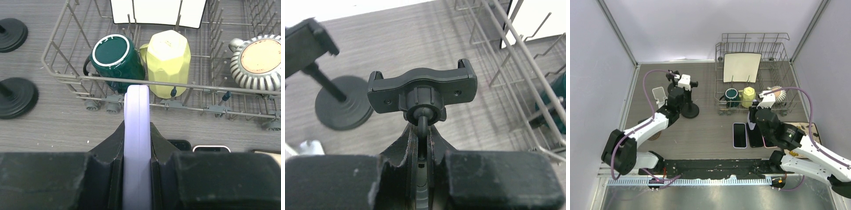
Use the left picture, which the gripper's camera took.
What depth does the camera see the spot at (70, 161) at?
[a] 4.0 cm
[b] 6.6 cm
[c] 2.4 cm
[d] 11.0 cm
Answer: a
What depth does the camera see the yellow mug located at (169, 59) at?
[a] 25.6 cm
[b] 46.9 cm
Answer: a
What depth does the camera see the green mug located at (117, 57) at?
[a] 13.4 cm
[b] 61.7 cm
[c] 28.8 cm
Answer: c
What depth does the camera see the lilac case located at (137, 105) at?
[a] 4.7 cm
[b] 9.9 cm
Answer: b
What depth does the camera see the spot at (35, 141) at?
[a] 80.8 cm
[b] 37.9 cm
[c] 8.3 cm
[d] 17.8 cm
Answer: b
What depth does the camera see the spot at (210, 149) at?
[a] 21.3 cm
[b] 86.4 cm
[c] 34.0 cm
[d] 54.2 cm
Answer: c
